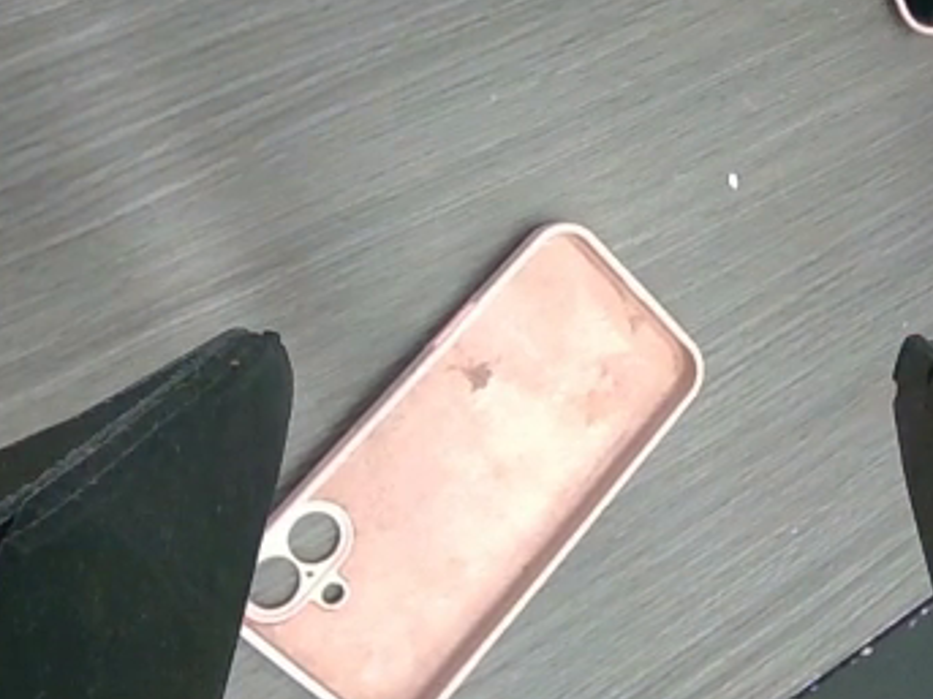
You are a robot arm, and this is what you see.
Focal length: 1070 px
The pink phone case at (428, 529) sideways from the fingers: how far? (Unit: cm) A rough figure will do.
6 centimeters left
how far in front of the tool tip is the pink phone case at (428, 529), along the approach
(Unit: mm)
65 millimeters
